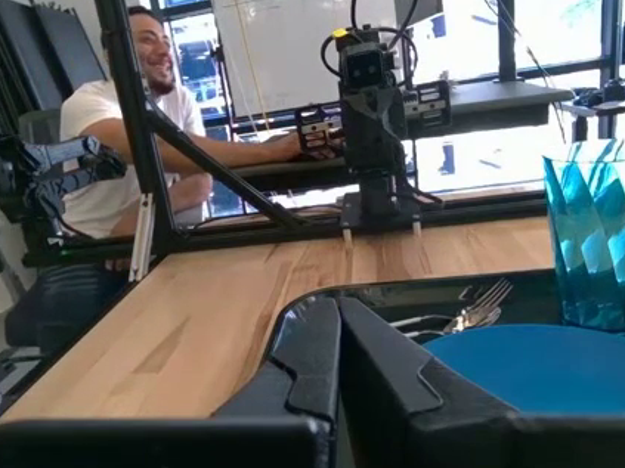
* **the spot at (129,272) observed depth:** 759 millimetres
* **lens-to-spot at (362,291) distance:** 531 millimetres
* **the spot at (452,43) depth value:** 3083 millimetres
* **the spot at (560,318) vs the spot at (488,402) depth delta:** 393 millimetres
